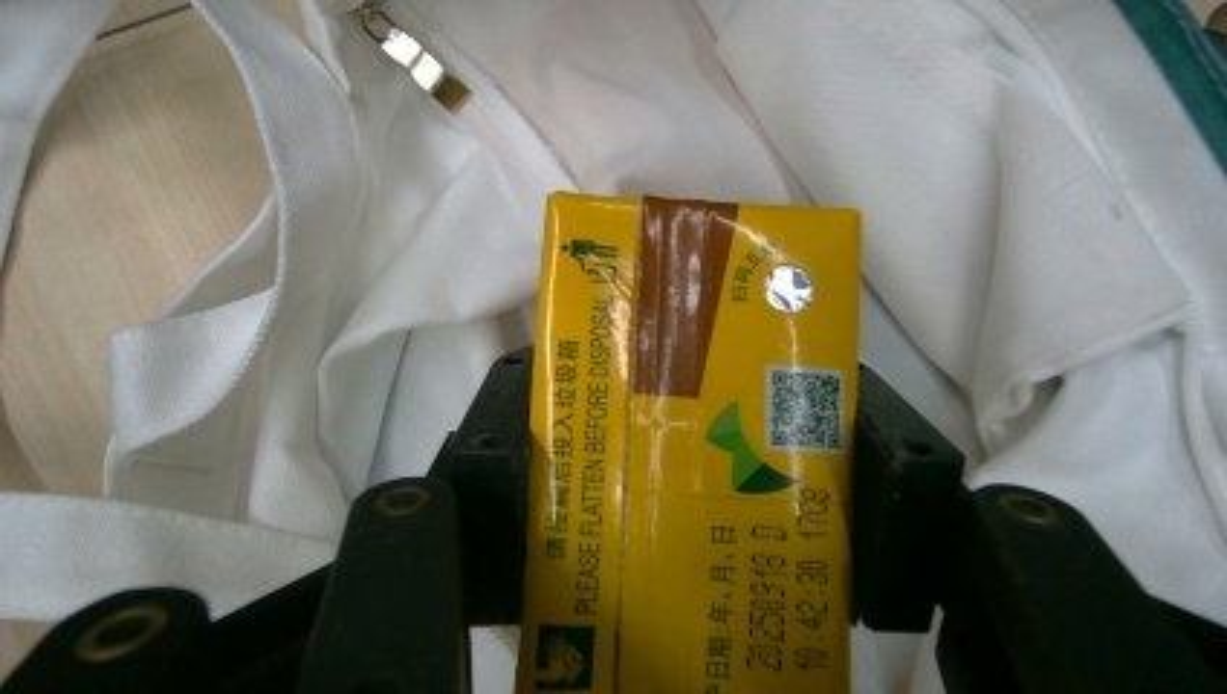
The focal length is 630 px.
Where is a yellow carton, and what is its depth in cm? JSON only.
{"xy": [687, 579], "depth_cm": 6.8}
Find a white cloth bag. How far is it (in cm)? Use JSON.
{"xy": [976, 120], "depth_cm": 16.9}
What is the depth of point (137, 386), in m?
0.125
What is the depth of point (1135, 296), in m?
0.140
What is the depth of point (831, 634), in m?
0.068
